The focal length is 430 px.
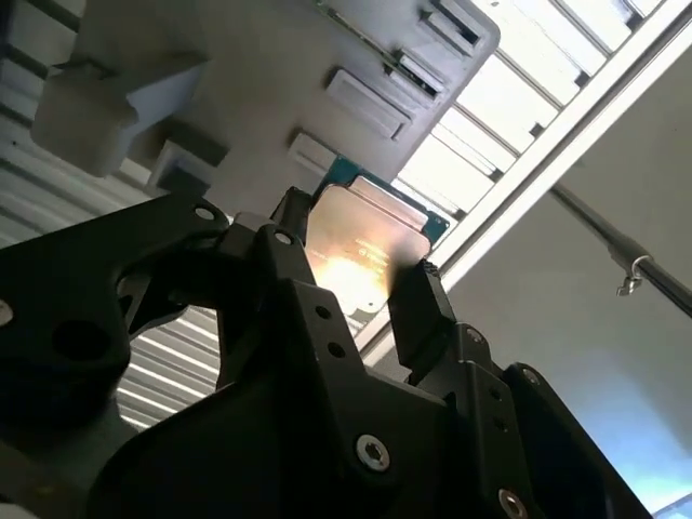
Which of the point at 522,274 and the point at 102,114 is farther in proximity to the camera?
the point at 522,274

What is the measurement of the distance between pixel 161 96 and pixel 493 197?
0.773ft

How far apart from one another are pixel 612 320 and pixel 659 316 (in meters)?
0.154

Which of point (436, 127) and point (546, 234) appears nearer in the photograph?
point (436, 127)

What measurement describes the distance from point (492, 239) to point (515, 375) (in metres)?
0.247

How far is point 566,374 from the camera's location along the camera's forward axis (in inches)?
61.81

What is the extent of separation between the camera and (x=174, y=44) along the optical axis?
0.864 feet

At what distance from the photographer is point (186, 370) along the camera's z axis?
417 millimetres

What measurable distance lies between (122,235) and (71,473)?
0.148 feet

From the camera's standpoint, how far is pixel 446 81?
0.895 feet

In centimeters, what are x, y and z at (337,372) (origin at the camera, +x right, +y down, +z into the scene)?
(-0.1, 1.9, 7.3)

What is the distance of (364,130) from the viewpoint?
0.290m

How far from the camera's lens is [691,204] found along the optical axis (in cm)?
122.6

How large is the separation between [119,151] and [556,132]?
0.275m

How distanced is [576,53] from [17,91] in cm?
36.8

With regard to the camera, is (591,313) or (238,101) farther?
(591,313)

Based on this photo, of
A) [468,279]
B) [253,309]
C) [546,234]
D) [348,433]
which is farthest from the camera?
[468,279]

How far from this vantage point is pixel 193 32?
10.24 inches

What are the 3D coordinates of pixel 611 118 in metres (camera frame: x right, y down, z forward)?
(0.183, -0.097, 0.292)

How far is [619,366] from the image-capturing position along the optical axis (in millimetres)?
1547

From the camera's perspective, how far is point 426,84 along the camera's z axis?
25.9cm

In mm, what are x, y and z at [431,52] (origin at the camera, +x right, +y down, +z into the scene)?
(54, -128, 265)

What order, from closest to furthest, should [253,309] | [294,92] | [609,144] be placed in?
[253,309], [294,92], [609,144]
